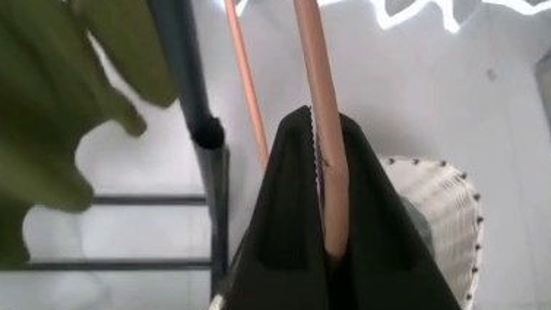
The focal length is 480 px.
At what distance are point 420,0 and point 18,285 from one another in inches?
48.72

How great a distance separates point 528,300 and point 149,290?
0.90 m

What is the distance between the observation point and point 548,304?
1149 mm

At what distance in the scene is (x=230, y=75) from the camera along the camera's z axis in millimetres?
1201

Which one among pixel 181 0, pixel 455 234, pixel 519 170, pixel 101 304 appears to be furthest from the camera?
pixel 519 170

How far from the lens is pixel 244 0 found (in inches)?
49.43

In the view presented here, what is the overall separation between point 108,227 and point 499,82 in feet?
3.63

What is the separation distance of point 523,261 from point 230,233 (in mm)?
730

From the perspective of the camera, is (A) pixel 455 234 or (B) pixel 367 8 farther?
(B) pixel 367 8

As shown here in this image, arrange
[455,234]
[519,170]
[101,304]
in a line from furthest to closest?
[519,170], [101,304], [455,234]

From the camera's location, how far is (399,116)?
49.18 inches

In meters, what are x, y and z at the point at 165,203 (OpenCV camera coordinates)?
(-0.254, 0.112, 1.103)

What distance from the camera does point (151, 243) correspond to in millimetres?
1081

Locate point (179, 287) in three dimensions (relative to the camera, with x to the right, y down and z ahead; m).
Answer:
(-0.215, 0.293, 1.064)

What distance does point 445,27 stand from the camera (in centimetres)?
135.2

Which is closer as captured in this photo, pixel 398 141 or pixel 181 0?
pixel 181 0

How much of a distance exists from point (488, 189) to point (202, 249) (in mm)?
741

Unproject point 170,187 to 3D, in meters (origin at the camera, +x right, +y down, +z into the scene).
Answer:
(-0.246, 0.076, 1.112)

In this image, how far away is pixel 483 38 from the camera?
1.36 metres

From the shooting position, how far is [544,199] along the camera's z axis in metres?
1.23

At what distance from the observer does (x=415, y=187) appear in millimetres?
803

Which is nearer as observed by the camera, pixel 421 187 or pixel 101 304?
pixel 421 187

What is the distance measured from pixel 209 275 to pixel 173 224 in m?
0.14
